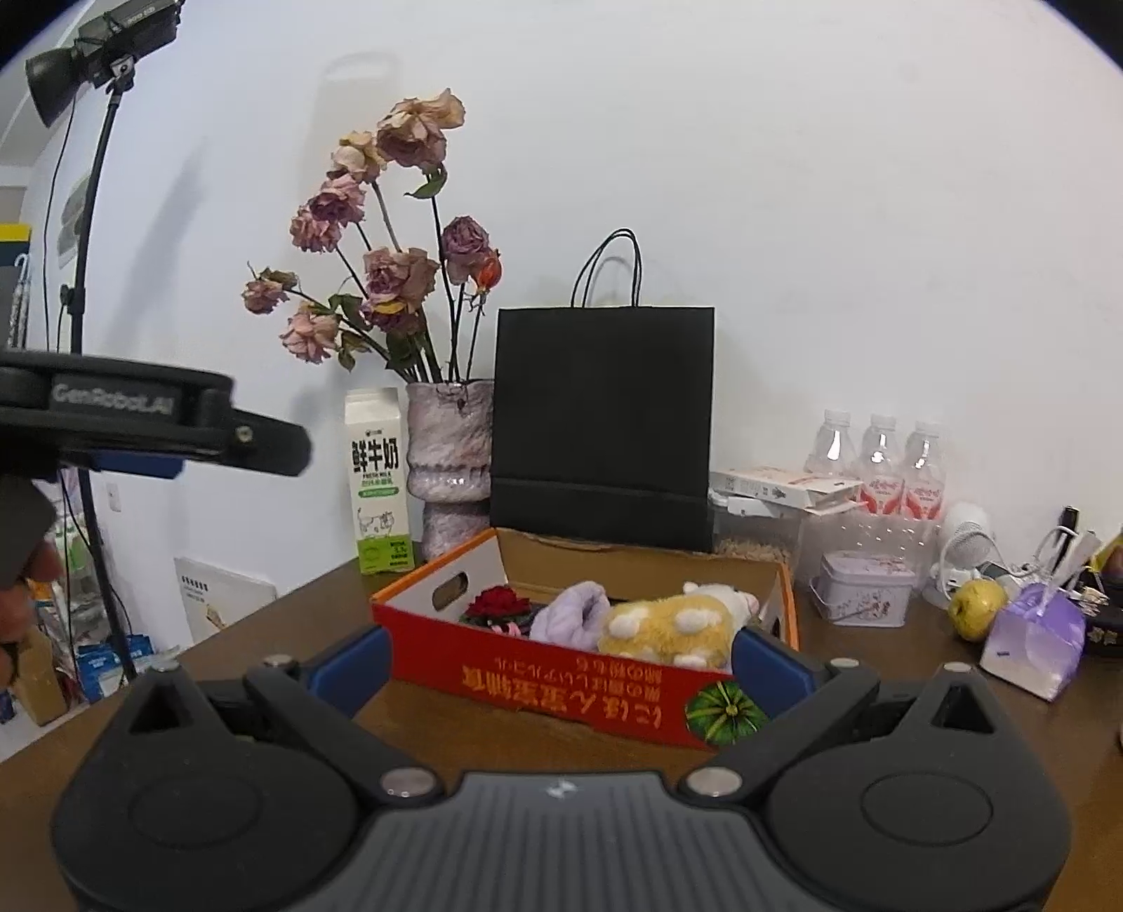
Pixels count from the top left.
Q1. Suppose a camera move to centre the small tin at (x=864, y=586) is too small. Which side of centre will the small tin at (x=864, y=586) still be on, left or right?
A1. right

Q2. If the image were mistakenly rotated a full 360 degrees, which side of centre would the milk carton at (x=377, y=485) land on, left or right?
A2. left

